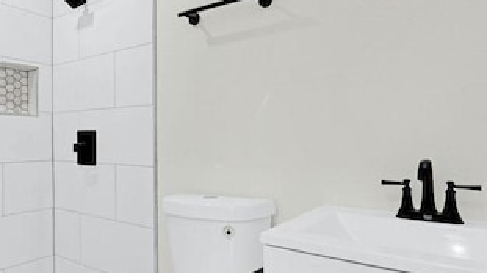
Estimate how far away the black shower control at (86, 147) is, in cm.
198.7
